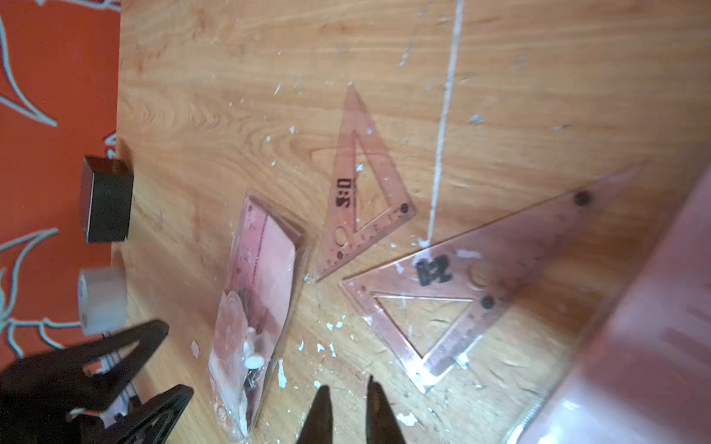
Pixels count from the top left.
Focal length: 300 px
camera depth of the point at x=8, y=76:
412 mm
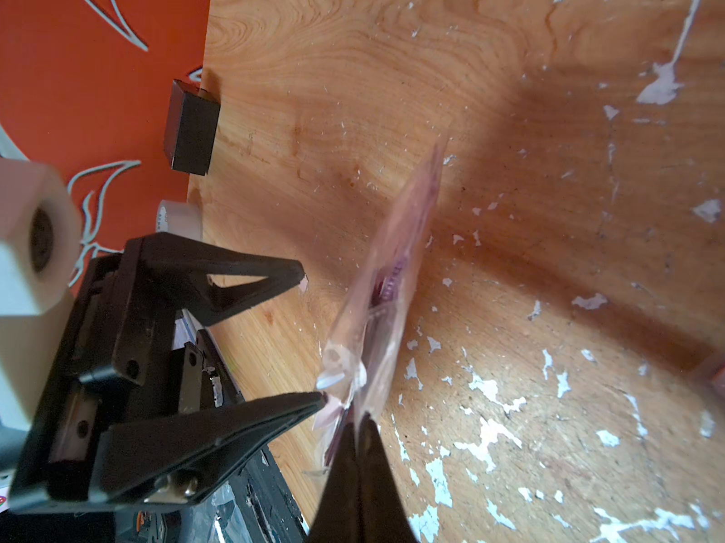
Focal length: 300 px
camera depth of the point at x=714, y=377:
101 mm
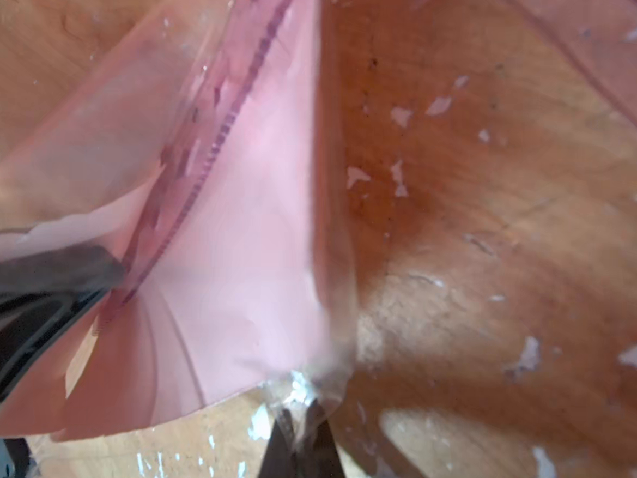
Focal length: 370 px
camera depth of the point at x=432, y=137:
79 mm
